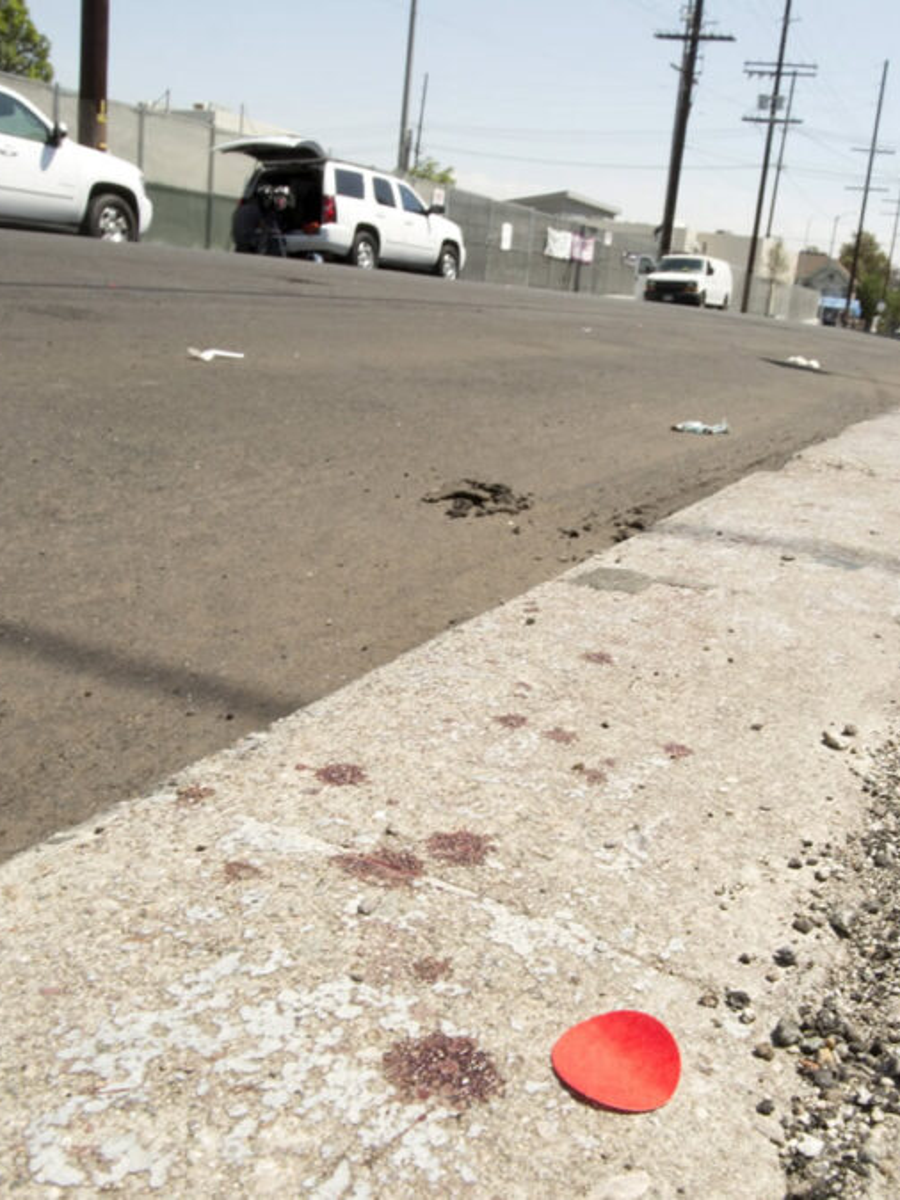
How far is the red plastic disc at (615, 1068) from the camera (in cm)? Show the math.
Endpoints: (550, 1061), (681, 1061)
Physical size: about 12.9 cm
Apparent size = 681 - 550 = 131 px
Focal length: about 1100 px
Depth = focal length * physical size / apparent size = 1100 * 12.9 / 131 = 108.3 cm
